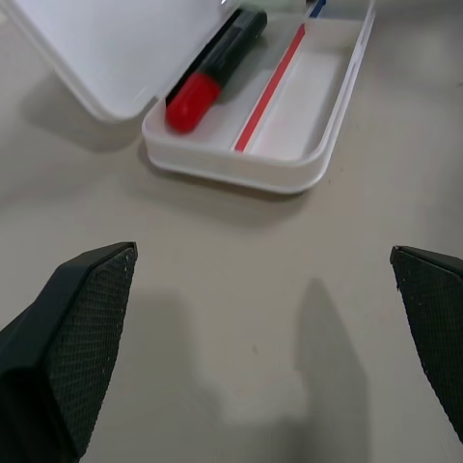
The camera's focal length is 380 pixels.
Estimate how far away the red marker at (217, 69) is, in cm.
19.0
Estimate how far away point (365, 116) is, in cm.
18.8
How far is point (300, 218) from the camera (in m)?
0.16
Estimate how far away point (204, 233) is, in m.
0.16
